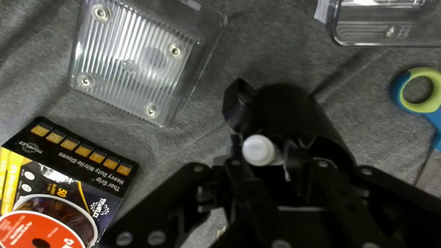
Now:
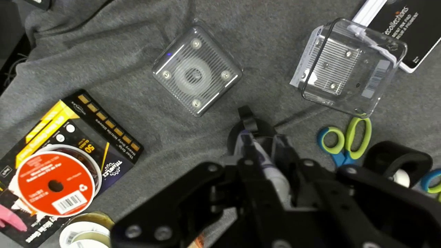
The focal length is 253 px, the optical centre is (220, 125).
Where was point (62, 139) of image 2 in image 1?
[29, 188]
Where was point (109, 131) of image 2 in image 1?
[81, 163]
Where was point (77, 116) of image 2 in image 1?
[29, 160]
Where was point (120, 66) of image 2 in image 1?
[59, 77]
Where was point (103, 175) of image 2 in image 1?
[93, 216]
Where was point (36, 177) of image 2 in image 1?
[17, 239]
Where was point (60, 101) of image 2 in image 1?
[1, 147]
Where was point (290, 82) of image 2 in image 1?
[315, 15]
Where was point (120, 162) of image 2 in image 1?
[104, 199]
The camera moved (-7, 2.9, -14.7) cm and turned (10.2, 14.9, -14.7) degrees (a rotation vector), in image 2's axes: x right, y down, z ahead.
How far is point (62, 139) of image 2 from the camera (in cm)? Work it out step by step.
Same point in image 1: (29, 188)
Lens distortion: small
Without the rotation = (29, 188) rotated by (-10.2, -14.9, 14.7) degrees = (-142, 185)
Disparity in x = -142 - 62 = -204 px
Pixels from centre = -142 - 220 = -362 px
Depth = (focal length * move right - pixels from centre * move ahead) / disparity = (253 * (-7) - (-362) * (-14.7)) / (-204) = (-1771 - 5321.4) / (-204) = -7092.4 / (-204) = 34.8 cm
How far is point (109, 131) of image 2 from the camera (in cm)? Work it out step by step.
Same point in image 1: (81, 163)
Lens distortion: small
Without the rotation = (81, 163) rotated by (-10.2, -14.9, 14.7) degrees = (-42, 168)
Disparity in x = -42 - 109 = -151 px
Pixels from centre = -42 - 220 = -262 px
Depth = (focal length * move right - pixels from centre * move ahead) / disparity = (253 * (-7) - (-262) * (-14.7)) / (-151) = (-1771 - 3851.4) / (-151) = -5622.4 / (-151) = 37.2 cm
